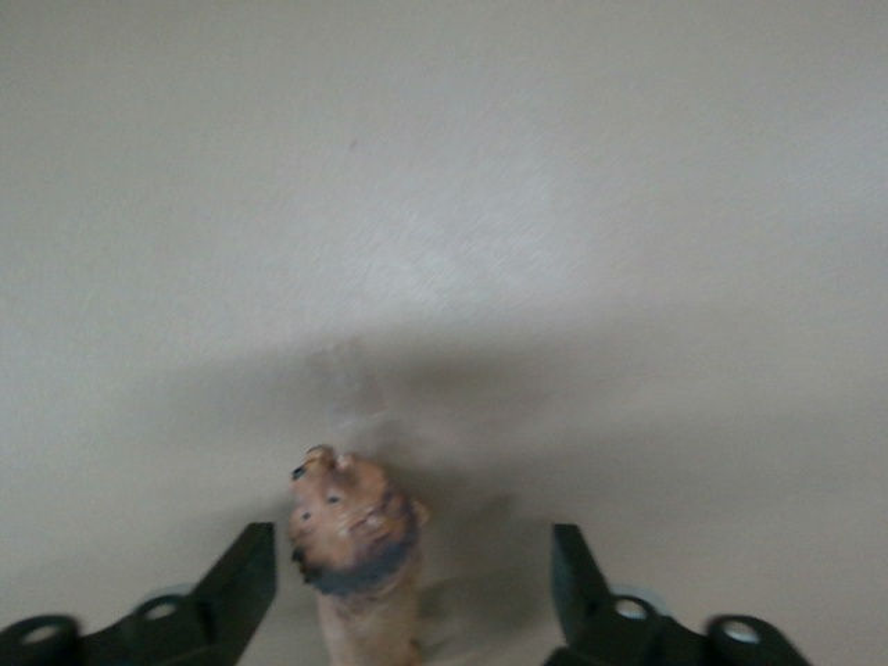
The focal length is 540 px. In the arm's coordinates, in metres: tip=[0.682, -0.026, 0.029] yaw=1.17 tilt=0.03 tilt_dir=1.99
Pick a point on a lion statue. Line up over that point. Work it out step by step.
Lion statue: pixel (355, 548)
Spot straight below the gripper: (414, 542)
Offset right in the image ~ -0.014 m
Offset up in the image ~ 0.012 m
Image right, in the arm's axes = (cos(yaw), sin(yaw)) = (cos(1.17), sin(1.17)) = (0.390, 0.921)
Image up, in the arm's axes = (-sin(yaw), cos(yaw)) = (-0.921, 0.390)
Move = offset right * image right + offset up * image up = -0.014 * (0.390, 0.921) + 0.012 * (-0.921, 0.390) = (-0.017, -0.008) m
Target = tip + move = (0.682, -0.026) + (-0.017, -0.008) = (0.665, -0.034) m
Length of the move = sqrt((-0.017)**2 + (-0.008)**2) = 0.019 m
Lined up to begin with (within 0.02 m)? 0.019 < 0.02, so yes
